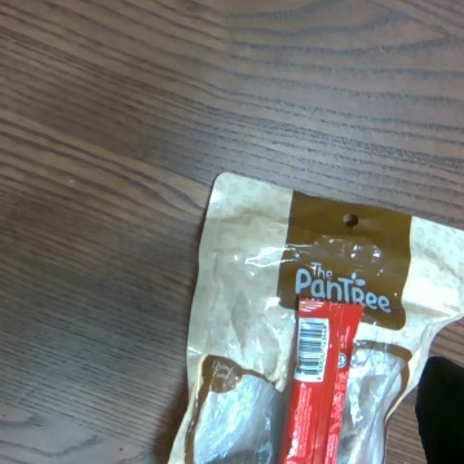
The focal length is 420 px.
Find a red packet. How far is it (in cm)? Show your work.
Location: (326, 319)
Endpoints: (293, 380), (345, 386)
Size in the image = √((345 - 293)² + (386 - 380)²) = 52 px
Physical size ≈ 2.7 cm
Distance = focal length · physical size / size in the image = 420 · 2.7 / 52 = 21.8 cm
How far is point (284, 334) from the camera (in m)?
0.217
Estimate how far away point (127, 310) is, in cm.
24.1
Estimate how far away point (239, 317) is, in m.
0.224
